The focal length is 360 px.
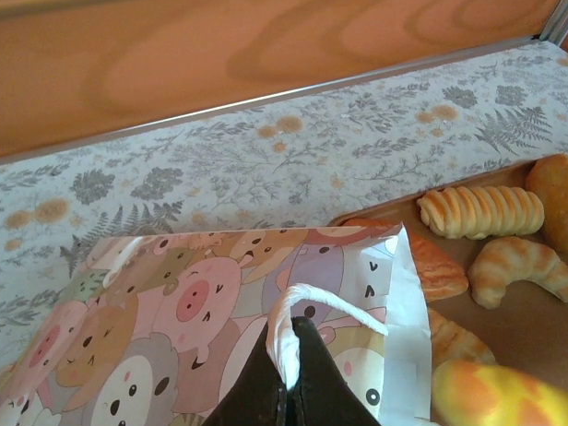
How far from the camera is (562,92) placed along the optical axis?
24.80 inches

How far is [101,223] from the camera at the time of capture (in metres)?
0.453

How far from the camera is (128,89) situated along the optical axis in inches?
21.29

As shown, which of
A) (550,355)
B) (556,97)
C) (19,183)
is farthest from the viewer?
(556,97)

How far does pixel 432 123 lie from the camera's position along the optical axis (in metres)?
0.577

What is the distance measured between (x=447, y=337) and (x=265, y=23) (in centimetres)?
49.3

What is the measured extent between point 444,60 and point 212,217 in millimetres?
560

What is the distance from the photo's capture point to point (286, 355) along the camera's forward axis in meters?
0.070

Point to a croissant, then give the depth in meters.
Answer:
(521, 270), 0.382 meters

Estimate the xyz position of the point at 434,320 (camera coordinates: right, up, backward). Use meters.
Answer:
(0.144, -0.103, -0.345)

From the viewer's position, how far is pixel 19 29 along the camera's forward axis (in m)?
0.432

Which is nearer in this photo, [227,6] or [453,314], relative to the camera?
[453,314]

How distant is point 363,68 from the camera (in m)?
0.679

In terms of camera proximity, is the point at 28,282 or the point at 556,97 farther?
the point at 556,97

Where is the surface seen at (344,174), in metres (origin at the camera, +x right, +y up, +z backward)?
(0.085, 0.054, -0.508)

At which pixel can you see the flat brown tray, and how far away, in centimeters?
(530, 330), 37.6 centimeters

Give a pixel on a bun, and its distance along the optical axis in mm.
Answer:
[553, 187], 437 mm

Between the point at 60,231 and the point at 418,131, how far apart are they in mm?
527

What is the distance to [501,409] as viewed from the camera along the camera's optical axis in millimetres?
174

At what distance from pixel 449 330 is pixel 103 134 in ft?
1.843
